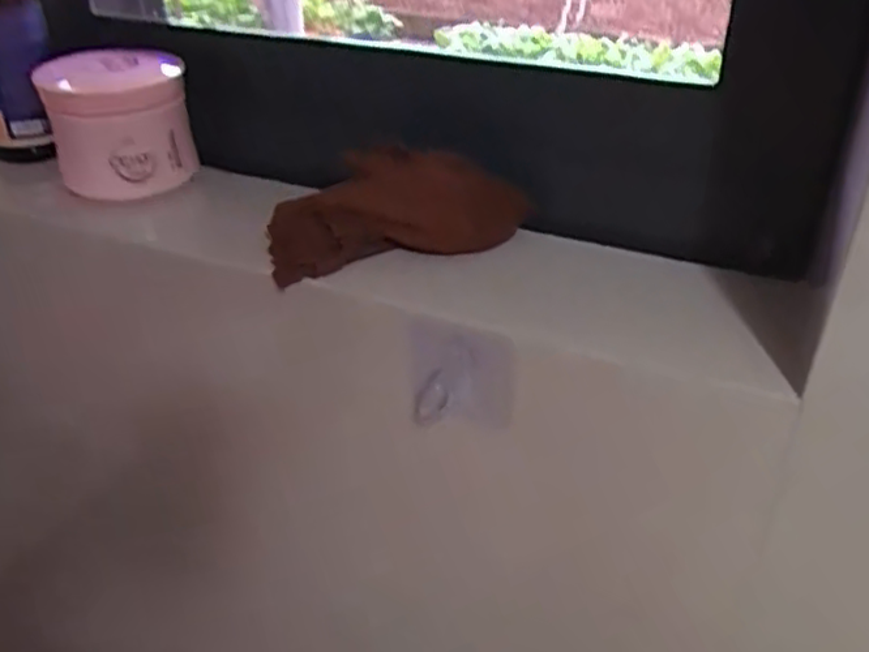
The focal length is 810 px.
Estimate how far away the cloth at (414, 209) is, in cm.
53.3
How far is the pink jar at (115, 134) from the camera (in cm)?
61.1
